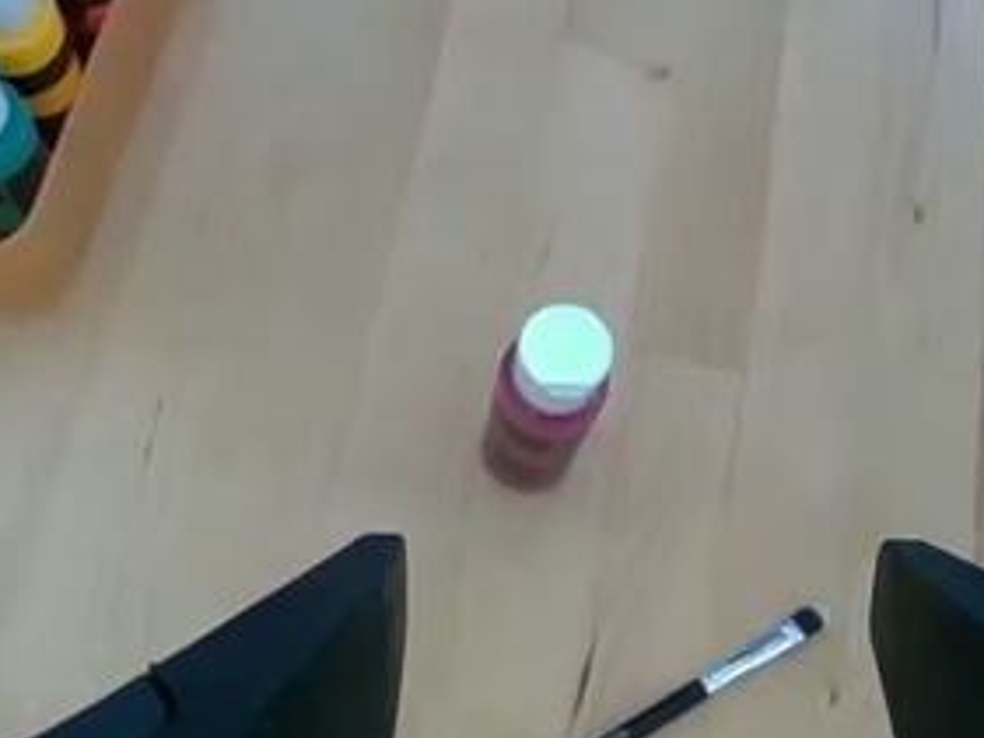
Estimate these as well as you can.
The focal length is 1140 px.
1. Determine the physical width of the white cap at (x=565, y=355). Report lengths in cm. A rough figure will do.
That'd be about 3 centimeters.
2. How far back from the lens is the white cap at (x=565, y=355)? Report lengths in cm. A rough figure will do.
That's 32 centimeters.
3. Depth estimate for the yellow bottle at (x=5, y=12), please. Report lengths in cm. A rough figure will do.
About 35 centimeters.
